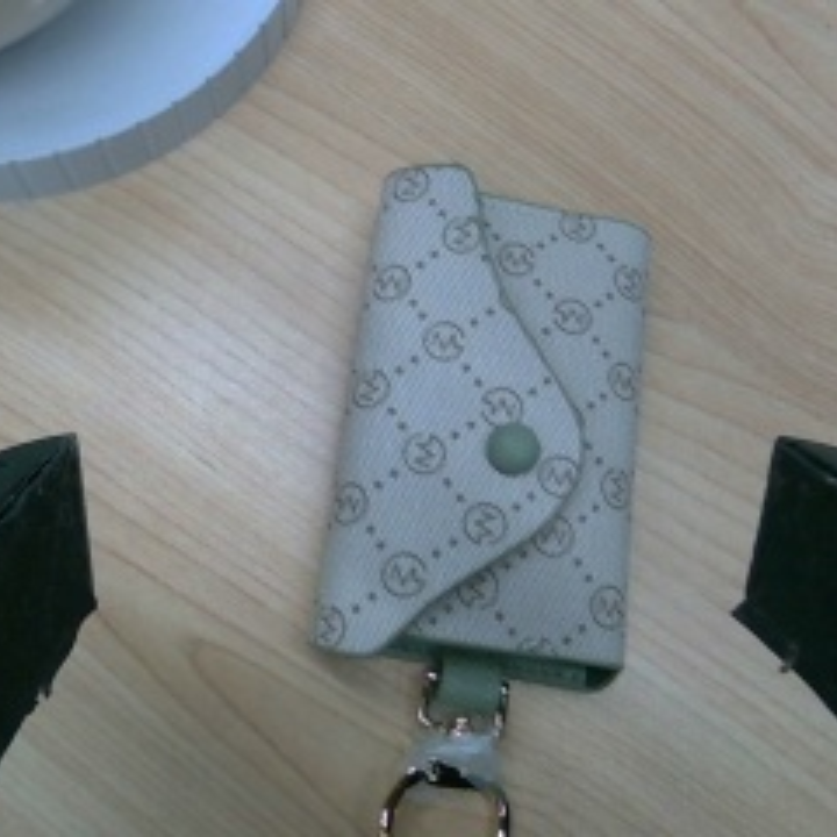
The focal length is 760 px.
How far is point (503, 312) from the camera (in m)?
0.158
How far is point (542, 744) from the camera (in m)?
0.163
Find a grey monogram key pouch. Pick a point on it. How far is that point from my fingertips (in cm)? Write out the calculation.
Where the fingertips would meet: pixel (410, 462), depth ≈ 11.2 cm
Grey monogram key pouch: pixel (479, 538), depth ≈ 14.6 cm
Forward = object depth - fingertip depth = 14.6 - 11.2 = 3.4 cm
Right of the fingertips ≈ 1.6 cm
Down from the fingertips ≈ 1.7 cm
Total distance = √(forward² + right² + down²) = √(3.4² + 1.6² + 1.7²) = 4.1 cm
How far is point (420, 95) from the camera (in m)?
0.199
